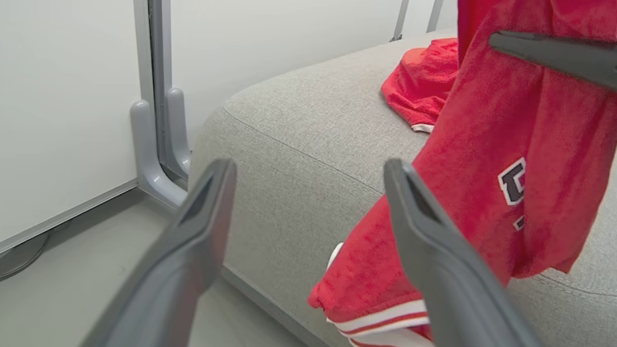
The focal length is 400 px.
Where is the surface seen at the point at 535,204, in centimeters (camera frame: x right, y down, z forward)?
(12.5, 1.8, 21.1)

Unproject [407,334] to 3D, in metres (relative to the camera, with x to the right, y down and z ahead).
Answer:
(0.069, 0.113, 0.279)

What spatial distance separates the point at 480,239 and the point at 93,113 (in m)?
0.642

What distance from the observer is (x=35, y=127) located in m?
0.589

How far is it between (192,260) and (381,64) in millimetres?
644

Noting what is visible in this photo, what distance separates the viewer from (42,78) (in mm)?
566

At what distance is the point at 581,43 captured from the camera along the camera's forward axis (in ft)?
0.541

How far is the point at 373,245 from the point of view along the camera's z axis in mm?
250

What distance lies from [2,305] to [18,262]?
83mm

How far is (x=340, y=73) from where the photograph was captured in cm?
61.4

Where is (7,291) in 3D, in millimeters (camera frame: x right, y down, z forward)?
(-484, 191, 644)

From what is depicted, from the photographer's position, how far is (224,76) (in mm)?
879

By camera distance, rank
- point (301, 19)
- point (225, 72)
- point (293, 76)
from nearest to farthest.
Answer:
point (293, 76) < point (225, 72) < point (301, 19)

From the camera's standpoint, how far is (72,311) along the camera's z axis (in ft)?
2.072

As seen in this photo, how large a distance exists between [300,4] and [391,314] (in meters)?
0.892

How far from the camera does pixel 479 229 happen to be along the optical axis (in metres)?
0.238

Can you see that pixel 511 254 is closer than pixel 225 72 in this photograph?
Yes

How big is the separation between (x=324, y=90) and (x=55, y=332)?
0.535m

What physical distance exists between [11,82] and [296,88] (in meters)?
0.393

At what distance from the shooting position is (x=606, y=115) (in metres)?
0.177

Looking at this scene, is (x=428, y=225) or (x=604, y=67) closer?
(x=428, y=225)

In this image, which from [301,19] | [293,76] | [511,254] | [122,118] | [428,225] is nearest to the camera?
[428,225]

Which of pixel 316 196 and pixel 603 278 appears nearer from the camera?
pixel 603 278
